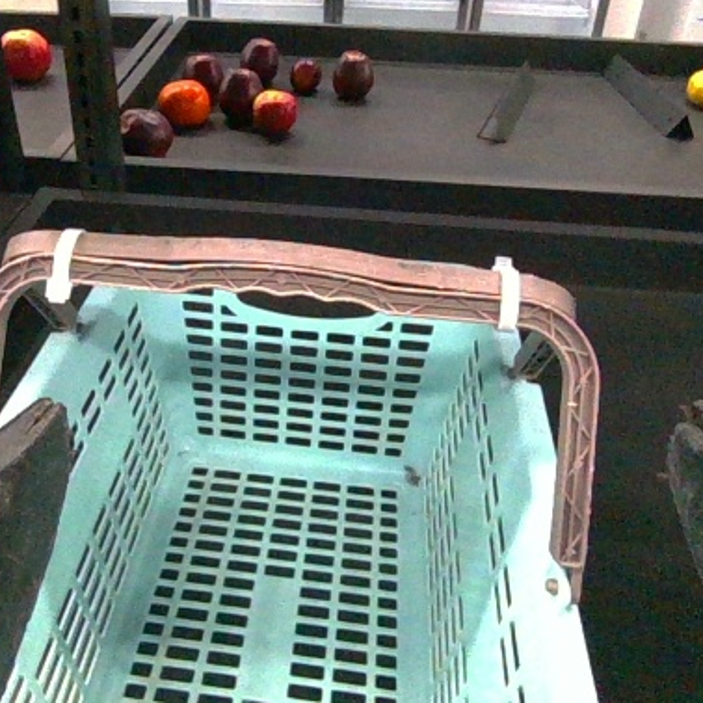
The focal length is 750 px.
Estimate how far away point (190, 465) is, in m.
0.609
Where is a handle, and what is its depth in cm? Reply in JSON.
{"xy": [106, 261], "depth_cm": 31.7}
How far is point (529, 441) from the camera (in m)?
0.382
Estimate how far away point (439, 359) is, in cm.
55.9
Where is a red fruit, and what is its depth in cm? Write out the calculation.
Location: (276, 108)
Edge pixels: (275, 90), (275, 136)
Size in the image = 136 − 90 = 46 px
True size ≈ 7.7 cm
Distance from the camera = focal length × true size ÷ size in the image = 750 × 7.7 ÷ 46 = 125.5 cm
